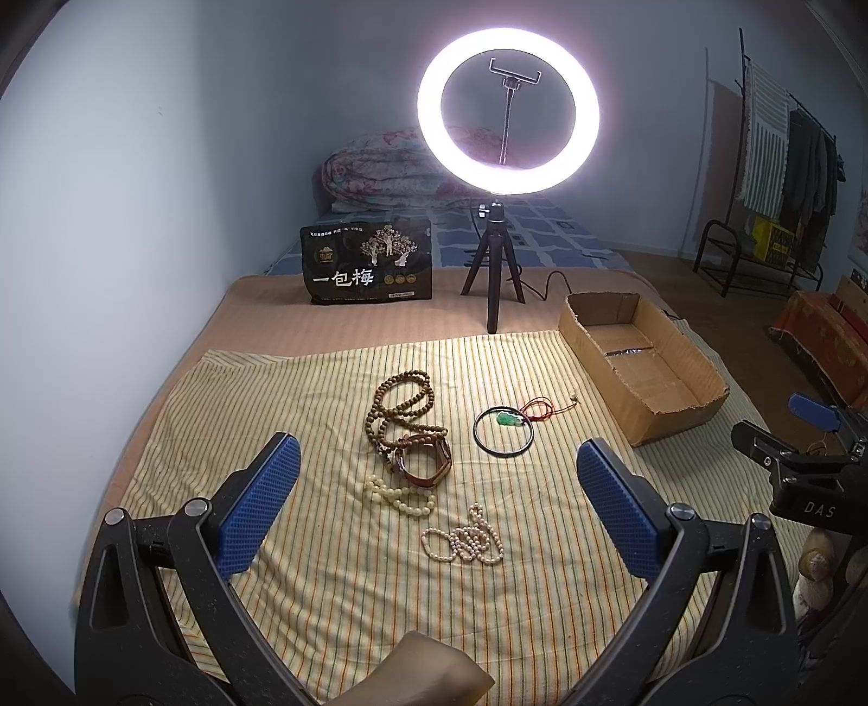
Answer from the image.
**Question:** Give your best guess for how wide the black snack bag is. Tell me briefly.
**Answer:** The width of the black snack bag is 15.1 centimetres.

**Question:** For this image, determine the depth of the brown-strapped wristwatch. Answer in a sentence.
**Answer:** The brown-strapped wristwatch lies at roughly 34.1 centimetres from the camera.

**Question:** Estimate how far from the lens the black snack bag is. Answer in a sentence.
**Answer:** Looking through the camera, the black snack bag is about 57.7 centimetres away.

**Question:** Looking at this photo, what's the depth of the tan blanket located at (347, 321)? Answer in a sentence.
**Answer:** Measured from the camera, the tan blanket is 56.3 centimetres away.

